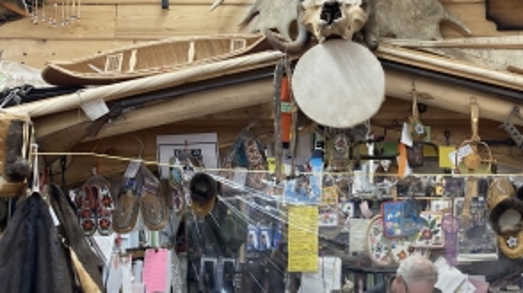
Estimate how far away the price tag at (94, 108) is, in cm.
287.1
